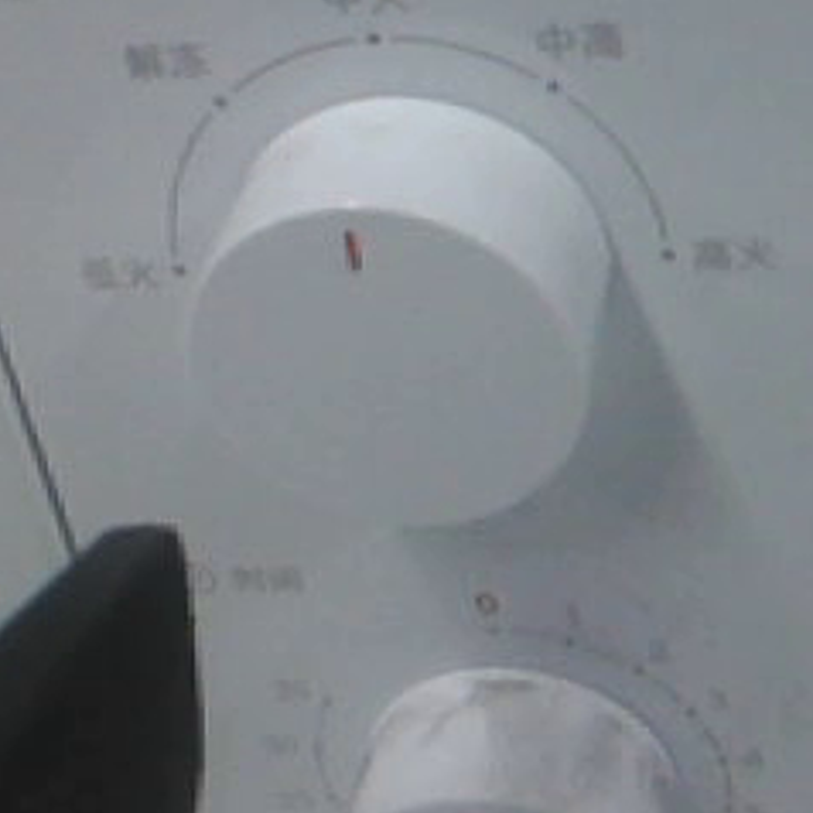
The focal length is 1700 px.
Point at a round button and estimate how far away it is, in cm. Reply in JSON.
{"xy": [411, 261], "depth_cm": 13.9}
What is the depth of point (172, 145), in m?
0.154
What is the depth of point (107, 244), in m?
0.161
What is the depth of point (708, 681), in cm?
18.4
